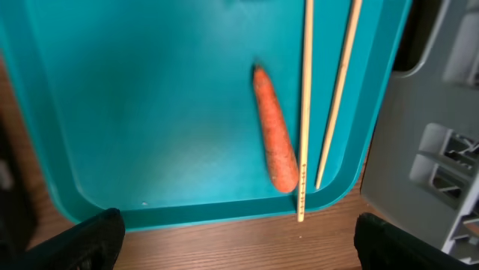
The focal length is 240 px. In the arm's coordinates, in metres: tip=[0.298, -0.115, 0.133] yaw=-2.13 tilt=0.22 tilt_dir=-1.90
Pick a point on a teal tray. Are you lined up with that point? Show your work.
Teal tray: at (130, 68)
Going straight down, the gripper lands at: (207, 113)
Gap right in the picture ≈ -0.059 m
Gap up in the picture ≈ 0.041 m
Picture right, in the arm's axes = (cos(yaw), sin(yaw)) = (cos(-2.13), sin(-2.13)) = (-0.531, -0.848)
Picture up, in the arm's axes = (-sin(yaw), cos(yaw)) = (0.848, -0.531)
Move = gap right × picture right + gap up × picture up = -0.059 × (-0.531, -0.848) + 0.041 × (0.848, -0.531) = (0.066, 0.028) m
New position = tip + move = (0.298, -0.115) + (0.066, 0.028) = (0.364, -0.087) m
Distance to move = √(0.066² + 0.028²) = 0.072 m
Lined up (within 0.02 m)? 0.072 ≥ 0.02, so no
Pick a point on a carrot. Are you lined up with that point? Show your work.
Carrot: at (280, 153)
Going straight down, the gripper lands at: (207, 113)
Gap right in the picture ≈ 0.063 m
Gap up in the picture ≈ -0.035 m
Picture right, in the arm's axes = (cos(yaw), sin(yaw)) = (cos(-2.13), sin(-2.13)) = (-0.531, -0.848)
Picture up, in the arm's axes = (-sin(yaw), cos(yaw)) = (0.848, -0.531)
Move = gap right × picture right + gap up × picture up = 0.063 × (-0.531, -0.848) + (-0.035) × (0.848, -0.531) = (-0.063, -0.035) m
New position = tip + move = (0.298, -0.115) + (-0.063, -0.035) = (0.235, -0.150) m
Distance to move = √((-0.063)² + (-0.035)²) = 0.072 m
Lined up (within 0.02 m)? 0.072 ≥ 0.02, so no
